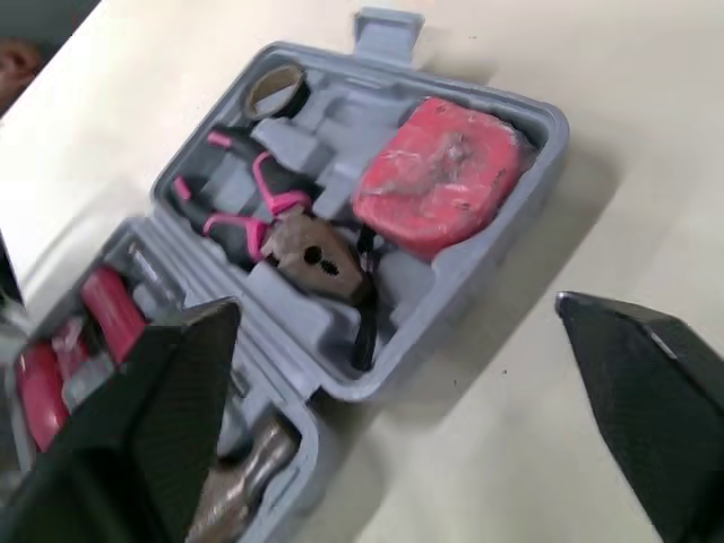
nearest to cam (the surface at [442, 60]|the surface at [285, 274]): The surface at [285, 274]
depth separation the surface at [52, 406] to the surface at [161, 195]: 38mm
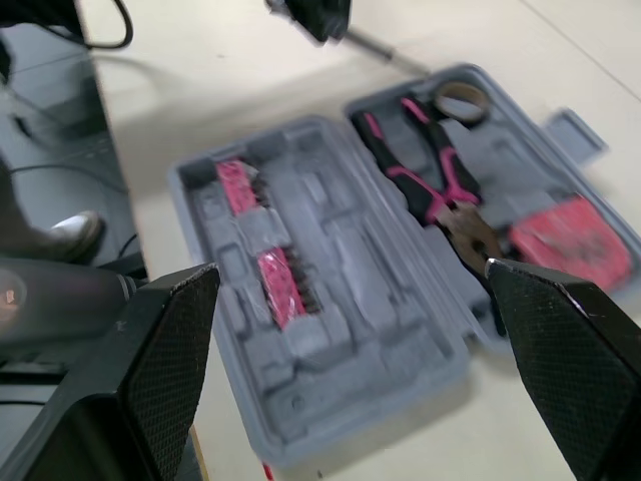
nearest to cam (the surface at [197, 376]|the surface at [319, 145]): The surface at [197, 376]
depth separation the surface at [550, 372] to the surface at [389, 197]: 176mm
